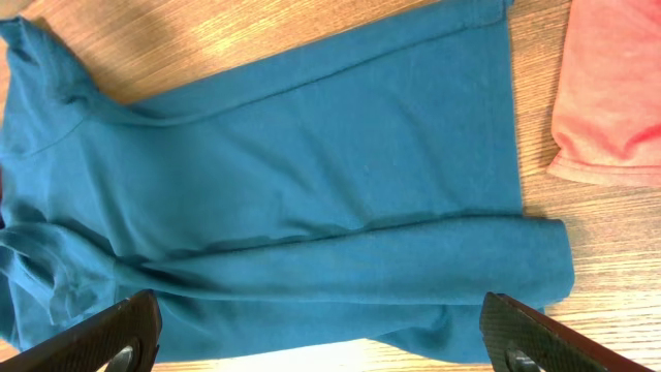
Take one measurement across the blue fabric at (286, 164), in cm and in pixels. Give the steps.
True size ≈ 30.2 cm
Opposite edges: (286, 53), (286, 347)
Apparent size = 347 - 53 = 294 px
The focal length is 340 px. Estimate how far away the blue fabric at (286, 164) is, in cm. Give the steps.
Depth = focal length · true size / apparent size = 340 · 30.2 / 294 = 34.9 cm
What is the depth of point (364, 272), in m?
0.321
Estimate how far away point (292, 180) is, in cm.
34.5
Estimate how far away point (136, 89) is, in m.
0.404
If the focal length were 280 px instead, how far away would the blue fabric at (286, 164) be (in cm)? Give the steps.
Depth = focal length · true size / apparent size = 280 · 30.2 / 294 = 28.8 cm
